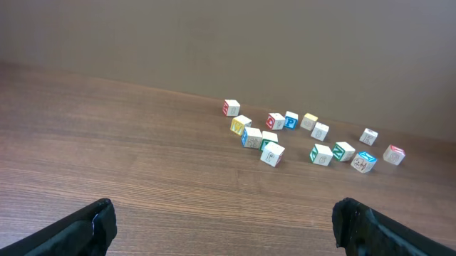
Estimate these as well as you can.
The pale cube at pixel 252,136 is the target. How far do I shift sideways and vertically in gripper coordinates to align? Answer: Aligning the claw with the pale cube at pixel 252,136 in the end effector's frame takes 1.8 inches to the right and 5.3 inches down.
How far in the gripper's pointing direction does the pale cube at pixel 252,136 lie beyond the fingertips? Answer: About 12.5 inches along the axis.
